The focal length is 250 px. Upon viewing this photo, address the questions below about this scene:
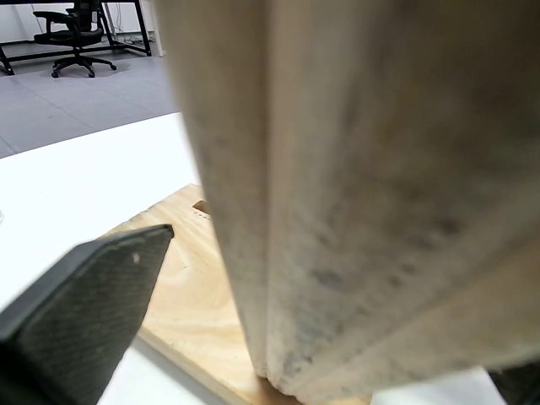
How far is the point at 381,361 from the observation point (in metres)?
0.062

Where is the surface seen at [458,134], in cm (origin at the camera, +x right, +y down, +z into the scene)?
(2.7, -1.2, 3.9)

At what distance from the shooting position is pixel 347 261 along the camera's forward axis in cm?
4.9

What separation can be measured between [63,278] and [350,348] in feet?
0.222

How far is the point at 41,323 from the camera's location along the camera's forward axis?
0.158ft

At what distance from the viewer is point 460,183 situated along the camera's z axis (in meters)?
0.042

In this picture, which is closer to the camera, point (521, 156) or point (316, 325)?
point (521, 156)

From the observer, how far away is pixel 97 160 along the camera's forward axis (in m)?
0.355

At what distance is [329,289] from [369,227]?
0.057 ft

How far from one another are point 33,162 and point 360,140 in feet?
1.454

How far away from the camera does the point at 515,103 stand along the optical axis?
3.8 cm

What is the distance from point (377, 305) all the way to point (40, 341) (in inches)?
2.59

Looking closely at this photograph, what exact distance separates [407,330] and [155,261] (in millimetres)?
71

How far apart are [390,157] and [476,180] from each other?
13 millimetres

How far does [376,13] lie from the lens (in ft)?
0.127

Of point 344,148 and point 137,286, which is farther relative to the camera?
point 137,286

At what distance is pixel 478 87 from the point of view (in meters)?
0.039

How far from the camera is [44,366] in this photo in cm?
4.8

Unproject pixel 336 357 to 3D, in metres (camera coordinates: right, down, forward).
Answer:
(0.015, 0.039, 0.070)

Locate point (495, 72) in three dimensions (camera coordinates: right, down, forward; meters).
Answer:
(0.033, -0.022, 0.038)
